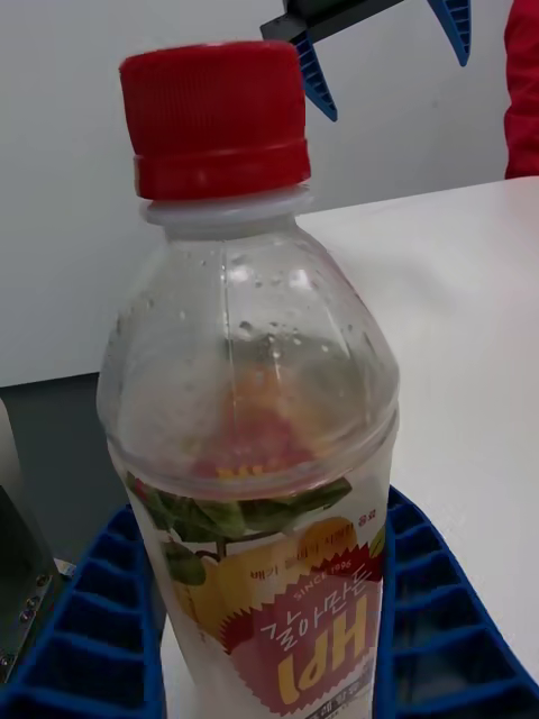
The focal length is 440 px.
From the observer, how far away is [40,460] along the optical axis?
1615 mm

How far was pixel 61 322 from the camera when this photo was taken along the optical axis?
1.78 meters

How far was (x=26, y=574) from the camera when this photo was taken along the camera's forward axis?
289mm

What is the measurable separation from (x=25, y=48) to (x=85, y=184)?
0.39 meters

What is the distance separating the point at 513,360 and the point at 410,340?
0.08 metres

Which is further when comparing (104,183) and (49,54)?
(104,183)

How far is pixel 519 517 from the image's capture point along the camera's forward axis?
0.22 metres

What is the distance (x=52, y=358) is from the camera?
188.5cm

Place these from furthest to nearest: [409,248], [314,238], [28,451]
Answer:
[28,451]
[314,238]
[409,248]

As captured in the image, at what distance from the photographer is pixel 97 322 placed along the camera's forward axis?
179.8 cm

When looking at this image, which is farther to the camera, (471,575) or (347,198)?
(347,198)

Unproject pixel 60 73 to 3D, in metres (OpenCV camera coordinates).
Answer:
(-0.602, -0.852, 1.282)

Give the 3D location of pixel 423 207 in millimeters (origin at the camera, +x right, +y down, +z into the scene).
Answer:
(278, -272, 767)

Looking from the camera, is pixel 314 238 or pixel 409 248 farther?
pixel 314 238

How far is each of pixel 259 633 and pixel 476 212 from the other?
746 mm

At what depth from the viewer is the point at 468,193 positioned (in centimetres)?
79.9

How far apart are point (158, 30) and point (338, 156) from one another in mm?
654

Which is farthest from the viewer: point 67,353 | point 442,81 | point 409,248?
point 67,353

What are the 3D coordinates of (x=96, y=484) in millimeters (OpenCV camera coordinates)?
(-565, 408, 1472)

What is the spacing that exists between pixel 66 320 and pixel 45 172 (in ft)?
1.88

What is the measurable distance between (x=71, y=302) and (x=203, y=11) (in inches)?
42.48

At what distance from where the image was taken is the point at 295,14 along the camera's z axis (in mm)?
375

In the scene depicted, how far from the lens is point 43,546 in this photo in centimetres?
28.9
